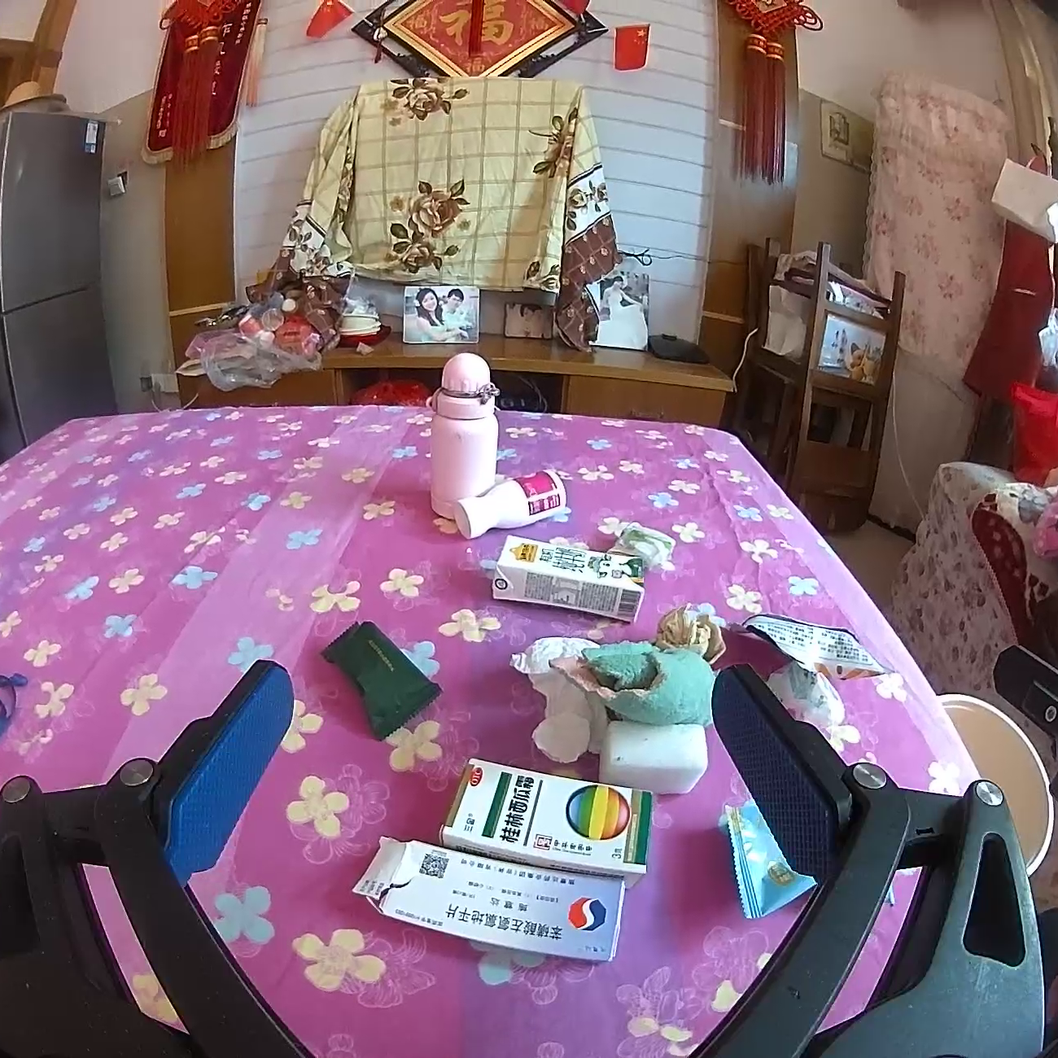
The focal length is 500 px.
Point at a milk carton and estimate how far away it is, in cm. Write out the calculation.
Pixel: (567, 579)
Opposite edges: (495, 565), (643, 590)
Size in pixels = √((643 − 495)² + (590 − 565)²) = 150 px
True size ≈ 11.8 cm
Depth = focal length × true size ÷ size in pixels = 500 × 11.8 ÷ 150 = 39.3 cm
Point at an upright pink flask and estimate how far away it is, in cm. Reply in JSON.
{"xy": [463, 440], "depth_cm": 47.7}
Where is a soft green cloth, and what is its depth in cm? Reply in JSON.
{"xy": [653, 684], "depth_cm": 22.6}
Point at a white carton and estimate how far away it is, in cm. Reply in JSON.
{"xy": [502, 900], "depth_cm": 18.9}
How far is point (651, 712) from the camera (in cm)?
23.8
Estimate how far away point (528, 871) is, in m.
0.203
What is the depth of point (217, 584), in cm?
40.7
